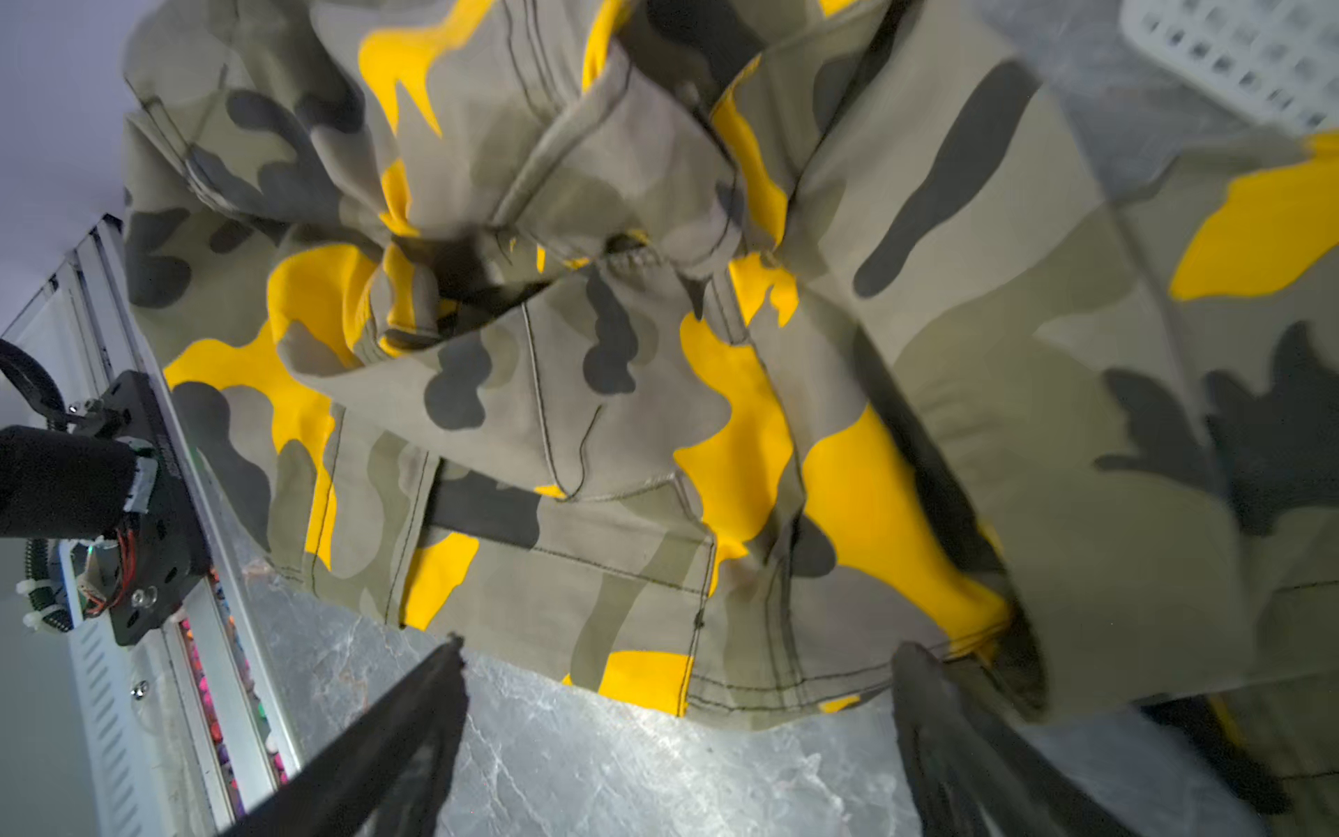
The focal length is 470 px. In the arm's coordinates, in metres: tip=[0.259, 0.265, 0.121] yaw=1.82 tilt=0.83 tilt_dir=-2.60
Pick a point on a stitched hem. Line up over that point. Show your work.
Stitched hem: at (761, 689)
Where the gripper would land: (744, 624)
Gap right in the picture ≈ 0.004 m
Gap up in the picture ≈ -0.020 m
Picture right, in the arm's axes = (cos(yaw), sin(yaw)) = (cos(1.82), sin(1.82)) = (-0.247, 0.969)
Picture up, in the arm's axes = (-sin(yaw), cos(yaw)) = (-0.969, -0.247)
Move = gap right × picture right + gap up × picture up = 0.004 × (-0.247, 0.969) + (-0.020) × (-0.969, -0.247) = (0.018, 0.009) m
Target = tip + move = (0.259, 0.265) + (0.018, 0.009) = (0.277, 0.274) m
Length of the move = √(0.018² + 0.009²) = 0.02012 m
Lined up already (within 0.02 m)? 0.02012 ≥ 0.02, so no
